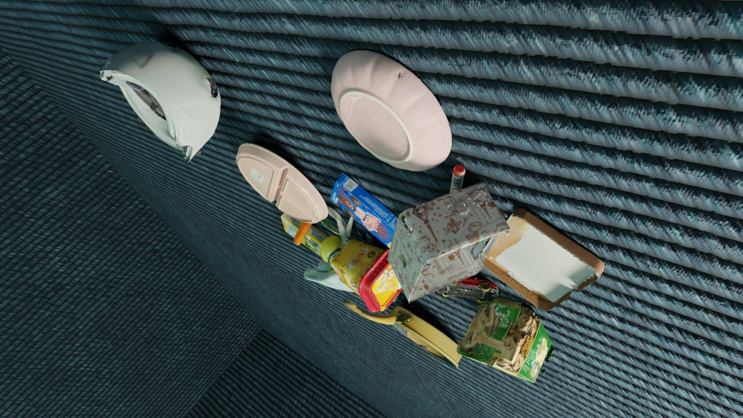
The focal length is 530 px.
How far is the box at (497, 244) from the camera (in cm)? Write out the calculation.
Opposite edges: (389, 250), (603, 263)
Physical span ≈ 29.9 cm
Span in pixels = √((603 - 389)² + (263 - 250)²) = 214 px
Distance = focal length · physical span / span in pixels = 530 · 29.9 / 214 = 74.1 cm
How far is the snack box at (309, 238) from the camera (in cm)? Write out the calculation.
Opposite edges: (280, 217), (321, 244)
Physical span ≈ 12.1 cm
Span in pixels = √((321 - 280)² + (244 - 217)²) = 49 px
Distance = focal length · physical span / span in pixels = 530 · 12.1 / 49 = 130.9 cm
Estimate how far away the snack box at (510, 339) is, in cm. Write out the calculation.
Opposite edges: (470, 322), (550, 353)
Physical span ≈ 14.6 cm
Span in pixels = √((550 - 470)² + (353 - 322)²) = 86 px
Distance = focal length · physical span / span in pixels = 530 · 14.6 / 86 = 90.0 cm
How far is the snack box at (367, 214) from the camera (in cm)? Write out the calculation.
Opposite edges: (334, 184), (393, 233)
Physical span ≈ 14.0 cm
Span in pixels = √((393 - 334)² + (233 - 184)²) = 77 px
Distance = focal length · physical span / span in pixels = 530 · 14.0 / 77 = 96.4 cm
